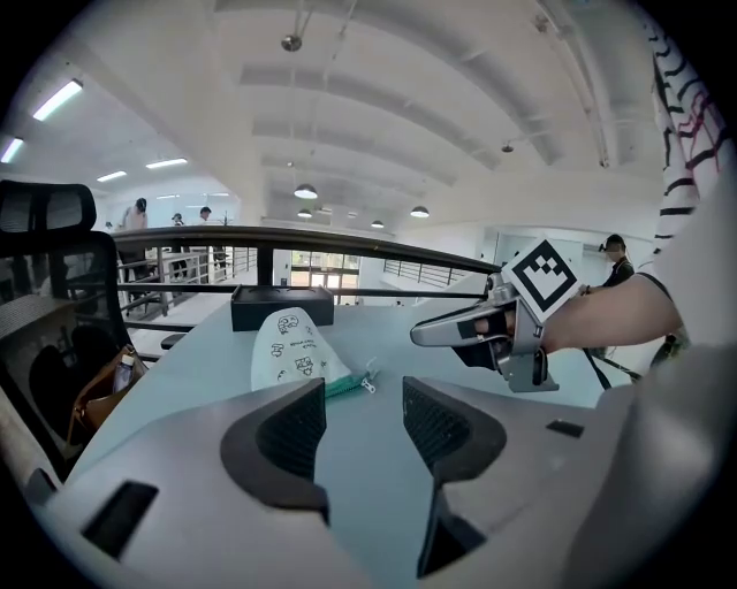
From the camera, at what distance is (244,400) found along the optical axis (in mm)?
59

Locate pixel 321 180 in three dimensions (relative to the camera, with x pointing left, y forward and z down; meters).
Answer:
(1.383, 4.695, -3.510)

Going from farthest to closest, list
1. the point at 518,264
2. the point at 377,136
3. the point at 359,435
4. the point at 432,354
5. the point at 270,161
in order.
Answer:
the point at 270,161 → the point at 377,136 → the point at 432,354 → the point at 359,435 → the point at 518,264

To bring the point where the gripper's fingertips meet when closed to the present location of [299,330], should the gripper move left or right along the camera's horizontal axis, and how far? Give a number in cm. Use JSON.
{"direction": "left", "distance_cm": 12.3}

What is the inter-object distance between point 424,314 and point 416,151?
15.418ft

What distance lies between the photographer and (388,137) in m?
3.147

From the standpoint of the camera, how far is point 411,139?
10.301ft

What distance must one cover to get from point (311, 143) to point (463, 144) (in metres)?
3.513

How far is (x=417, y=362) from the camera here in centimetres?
33.3

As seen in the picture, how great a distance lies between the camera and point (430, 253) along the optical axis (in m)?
0.842

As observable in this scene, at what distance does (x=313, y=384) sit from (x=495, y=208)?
564.8 cm

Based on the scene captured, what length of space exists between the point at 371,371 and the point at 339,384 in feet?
0.257

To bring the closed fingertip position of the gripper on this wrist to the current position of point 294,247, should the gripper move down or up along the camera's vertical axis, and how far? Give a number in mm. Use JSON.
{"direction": "up", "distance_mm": 229}

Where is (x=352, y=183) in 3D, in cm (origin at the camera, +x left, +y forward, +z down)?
(44.4, 495.4, -350.8)

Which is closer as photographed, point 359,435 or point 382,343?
point 359,435

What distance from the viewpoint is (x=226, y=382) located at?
20.1 cm

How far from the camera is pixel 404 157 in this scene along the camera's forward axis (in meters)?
3.759

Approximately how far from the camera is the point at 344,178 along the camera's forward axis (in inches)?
184.04

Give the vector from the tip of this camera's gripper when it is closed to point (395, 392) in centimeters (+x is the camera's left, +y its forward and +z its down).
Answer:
(-3.6, 13.7, 10.0)

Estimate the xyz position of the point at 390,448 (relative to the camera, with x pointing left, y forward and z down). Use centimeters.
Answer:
(-2.7, 15.6, 17.2)

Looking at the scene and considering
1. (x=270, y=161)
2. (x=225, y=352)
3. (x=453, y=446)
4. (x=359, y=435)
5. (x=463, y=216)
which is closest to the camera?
(x=453, y=446)

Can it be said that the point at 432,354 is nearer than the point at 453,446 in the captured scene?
No

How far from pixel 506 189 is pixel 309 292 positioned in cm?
557.3

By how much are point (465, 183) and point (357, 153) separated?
128.07 inches

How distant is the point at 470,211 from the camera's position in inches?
174.18

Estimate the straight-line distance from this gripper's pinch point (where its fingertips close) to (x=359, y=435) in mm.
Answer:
127

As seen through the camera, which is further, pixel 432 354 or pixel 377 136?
pixel 377 136
